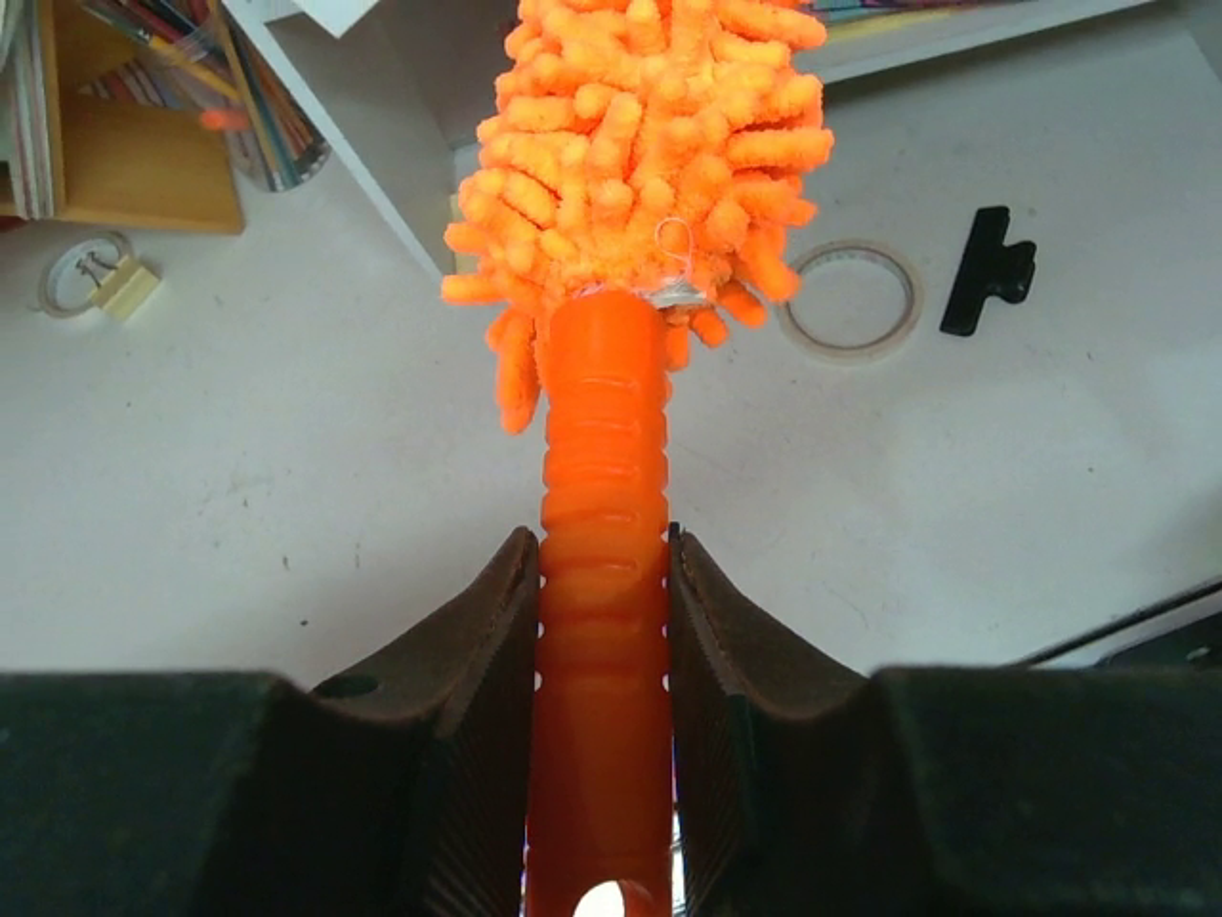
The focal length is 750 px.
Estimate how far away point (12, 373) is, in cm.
65.6
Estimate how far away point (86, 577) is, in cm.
55.7
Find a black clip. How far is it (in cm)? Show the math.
Position in the image: (995, 268)
Opposite edges: (961, 265), (1029, 287)
Size in the image = sqrt((1029 - 961)^2 + (287 - 265)^2) = 71 px
Actual size: about 4.3 cm
Distance = focal length * actual size / size in the image = 750 * 4.3 / 71 = 45.4 cm
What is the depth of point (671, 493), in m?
0.482
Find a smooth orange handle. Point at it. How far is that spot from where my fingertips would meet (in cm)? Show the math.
Where the fingertips would meet: pixel (602, 547), depth: about 14.9 cm
Smooth orange handle: pixel (600, 759), depth: about 11.8 cm
Ahead = object depth - fingertip depth = 11.8 - 14.9 = -3.1 cm
Right of the fingertips: about 0.0 cm
Down from the fingertips: about 3.0 cm
Total distance = sqrt(ahead^2 + right^2 + down^2) = sqrt((-3.1)^2 + 0.0^2 + 3.0^2) = 4.3 cm
